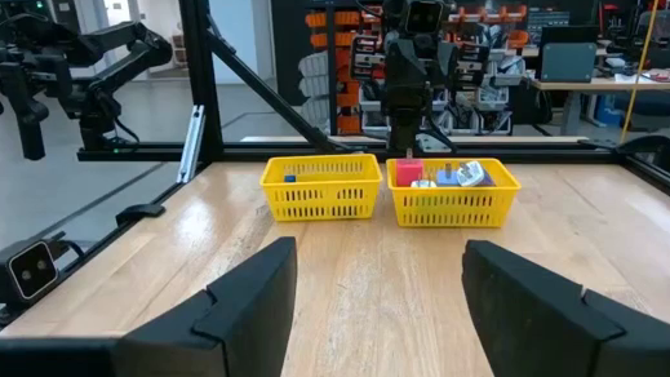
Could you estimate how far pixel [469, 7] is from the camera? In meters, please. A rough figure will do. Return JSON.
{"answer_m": 2.05}
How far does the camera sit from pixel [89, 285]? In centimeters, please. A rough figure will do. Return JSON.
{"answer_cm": 42}
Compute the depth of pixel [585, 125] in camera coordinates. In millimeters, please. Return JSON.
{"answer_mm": 3386}
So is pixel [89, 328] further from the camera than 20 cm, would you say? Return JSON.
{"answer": true}
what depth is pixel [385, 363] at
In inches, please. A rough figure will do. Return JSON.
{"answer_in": 12}
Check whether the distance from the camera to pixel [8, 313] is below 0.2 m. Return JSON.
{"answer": false}
